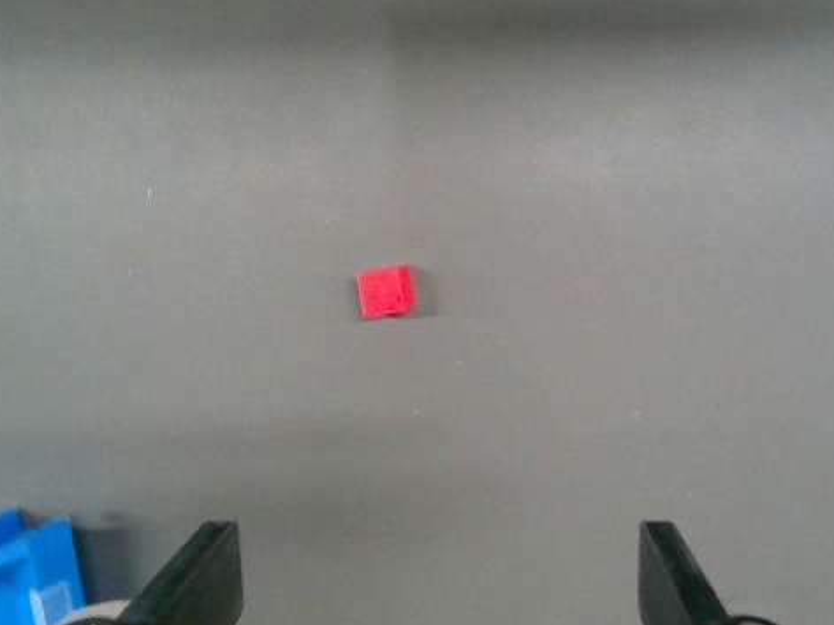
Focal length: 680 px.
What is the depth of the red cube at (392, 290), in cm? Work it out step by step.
Actual size ≈ 4.3 cm
Edge pixels: (360, 296), (412, 287)
Size in pixels = √((412 - 360)² + (296 - 287)²) = 53 px
Depth = focal length × actual size / size in pixels = 680 × 4.3 / 53 = 55.2 cm
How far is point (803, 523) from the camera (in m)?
0.592
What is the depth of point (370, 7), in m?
0.556
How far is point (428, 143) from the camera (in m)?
0.566
